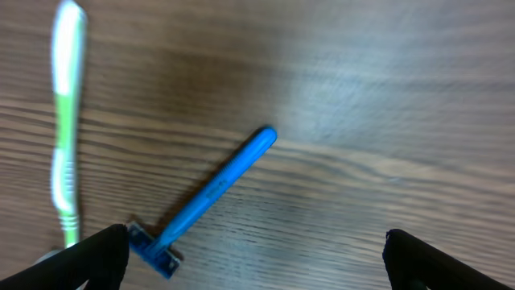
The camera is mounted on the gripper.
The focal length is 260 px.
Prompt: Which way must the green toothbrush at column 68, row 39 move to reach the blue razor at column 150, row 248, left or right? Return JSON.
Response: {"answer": "right"}

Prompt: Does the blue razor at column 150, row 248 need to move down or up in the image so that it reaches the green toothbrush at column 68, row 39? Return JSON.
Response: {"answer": "up"}

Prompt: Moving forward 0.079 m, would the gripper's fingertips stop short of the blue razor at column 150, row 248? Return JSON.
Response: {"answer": false}

